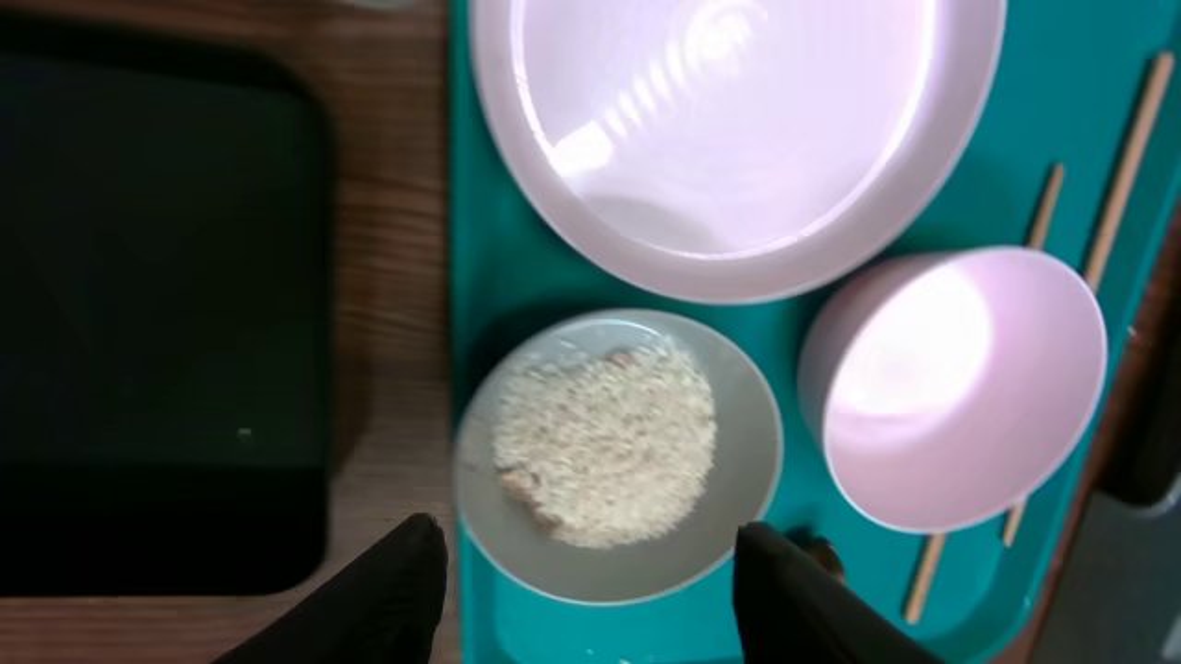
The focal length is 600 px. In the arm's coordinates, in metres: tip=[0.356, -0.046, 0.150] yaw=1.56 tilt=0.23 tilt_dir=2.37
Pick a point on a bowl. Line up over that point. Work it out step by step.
Bowl: pixel (620, 574)
Where the gripper would land: (529, 308)
Gap right in the picture ~ 0.033 m
Gap up in the picture ~ -0.104 m
Picture right, in the arm's axes = (cos(yaw), sin(yaw)) = (cos(1.56), sin(1.56)) = (0.011, 1.000)
Picture up, in the arm's axes = (-sin(yaw), cos(yaw)) = (-1.000, 0.011)
Move = gap right * picture right + gap up * picture up = 0.033 * (0.011, 1.000) + (-0.104) * (-1.000, 0.011) = (0.104, 0.032) m
New position = tip + move = (0.356, -0.046) + (0.104, 0.032) = (0.460, -0.014) m
Distance to move = sqrt(0.104**2 + 0.032**2) = 0.109 m
Lined up before moving (within 0.02 m)? 0.109 >= 0.02, so no
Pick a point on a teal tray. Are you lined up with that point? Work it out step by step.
Teal tray: pixel (1080, 43)
Where the gripper would land: (529, 308)
Gap right in the picture ~ 0.225 m
Gap up in the picture ~ 0.106 m
Picture right, in the arm's axes = (cos(yaw), sin(yaw)) = (cos(1.56), sin(1.56)) = (0.011, 1.000)
Picture up, in the arm's axes = (-sin(yaw), cos(yaw)) = (-1.000, 0.011)
Move = gap right * picture right + gap up * picture up = 0.225 * (0.011, 1.000) + 0.106 * (-1.000, 0.011) = (-0.104, 0.226) m
New position = tip + move = (0.356, -0.046) + (-0.104, 0.226) = (0.252, 0.180) m
Distance to move = sqrt((-0.104)**2 + 0.226**2) = 0.249 m
Lined up (within 0.02 m)? 0.249 >= 0.02, so no
